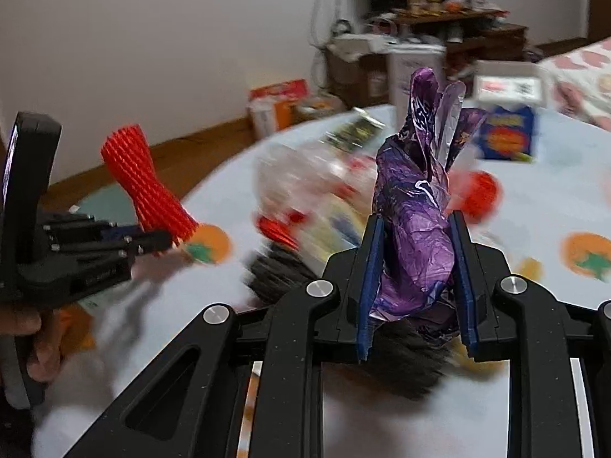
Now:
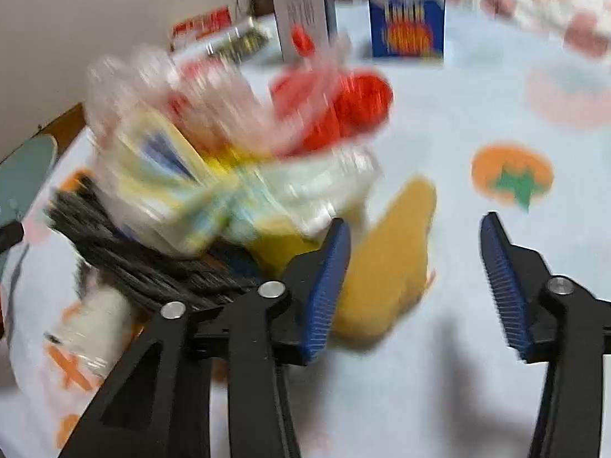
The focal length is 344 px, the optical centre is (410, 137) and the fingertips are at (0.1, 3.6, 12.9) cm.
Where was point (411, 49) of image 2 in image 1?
[509, 151]
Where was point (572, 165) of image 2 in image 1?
out of view
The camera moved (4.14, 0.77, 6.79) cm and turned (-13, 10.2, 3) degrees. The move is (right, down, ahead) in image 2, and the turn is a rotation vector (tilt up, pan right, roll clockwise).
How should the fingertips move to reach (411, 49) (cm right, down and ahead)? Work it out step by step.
In image 1: (509, 151)
Lens distortion: too large to triangulate
Depth by eye ≈ 33.0 cm
Right of the camera ≈ 0.1 cm
Down from the camera ≈ -8.7 cm
From the fingertips = (right, down, depth) - fingertips = (0.1, -8.7, 33.0) - (0.1, 3.6, 12.9) = (0.0, -12.3, 20.1) cm
If I closed now, would that point be between the fingertips? no
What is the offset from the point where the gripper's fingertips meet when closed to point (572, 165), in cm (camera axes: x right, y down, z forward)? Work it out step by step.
In image 1: out of view, so can't triangulate
Depth by eye ≈ 21.6 cm
Right of the camera ≈ 11.1 cm
Down from the camera ≈ 1.9 cm
From the fingertips = (right, down, depth) - fingertips = (11.1, 1.9, 21.6) - (0.1, 3.6, 12.9) = (11.0, -1.7, 8.7) cm
If I closed now, would that point be between the fingertips? no
